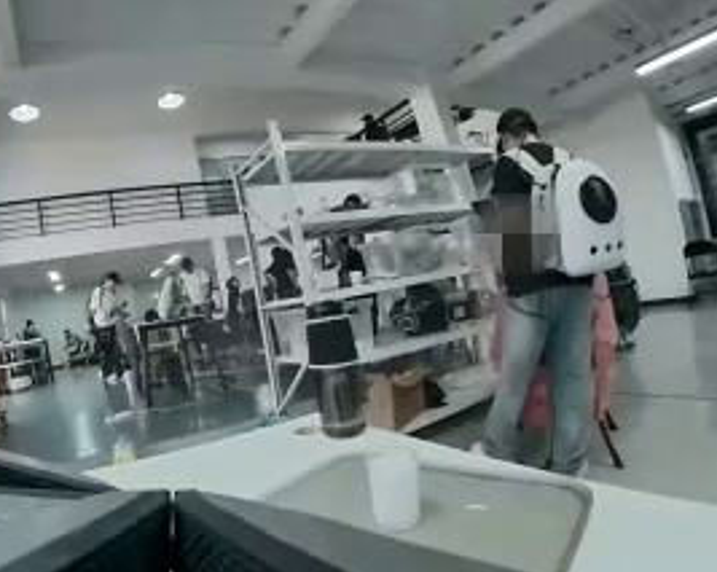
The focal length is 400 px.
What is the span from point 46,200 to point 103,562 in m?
5.837

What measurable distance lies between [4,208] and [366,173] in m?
4.685

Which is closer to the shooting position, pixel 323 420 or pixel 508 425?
pixel 323 420

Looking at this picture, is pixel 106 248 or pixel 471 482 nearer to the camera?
pixel 471 482

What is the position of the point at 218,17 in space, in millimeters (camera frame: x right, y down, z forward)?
(-792, -1842, 2380)

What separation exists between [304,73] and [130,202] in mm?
3220

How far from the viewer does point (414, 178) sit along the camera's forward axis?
2940 millimetres

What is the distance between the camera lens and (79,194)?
14.579ft

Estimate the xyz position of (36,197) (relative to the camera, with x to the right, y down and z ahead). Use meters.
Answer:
(-4.111, -1.263, 4.128)

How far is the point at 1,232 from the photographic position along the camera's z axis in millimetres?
3900

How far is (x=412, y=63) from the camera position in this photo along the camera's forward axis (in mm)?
3849

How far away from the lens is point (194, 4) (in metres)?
2.161

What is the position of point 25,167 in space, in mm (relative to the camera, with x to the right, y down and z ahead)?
(-4257, -1696, 4040)

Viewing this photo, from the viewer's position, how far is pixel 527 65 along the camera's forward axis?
439.4cm

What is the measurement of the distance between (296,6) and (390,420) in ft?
9.009

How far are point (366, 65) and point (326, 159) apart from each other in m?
1.419

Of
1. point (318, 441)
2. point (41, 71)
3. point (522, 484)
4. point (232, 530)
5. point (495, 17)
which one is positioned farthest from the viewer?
point (495, 17)

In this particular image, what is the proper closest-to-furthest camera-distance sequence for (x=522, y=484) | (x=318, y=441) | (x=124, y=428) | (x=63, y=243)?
(x=522, y=484) < (x=318, y=441) < (x=124, y=428) < (x=63, y=243)

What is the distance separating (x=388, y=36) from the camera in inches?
129.80

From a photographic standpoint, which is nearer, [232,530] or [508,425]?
[232,530]

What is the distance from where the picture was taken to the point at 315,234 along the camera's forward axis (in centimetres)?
271.0

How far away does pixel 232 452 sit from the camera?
28.22 inches

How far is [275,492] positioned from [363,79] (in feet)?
11.650
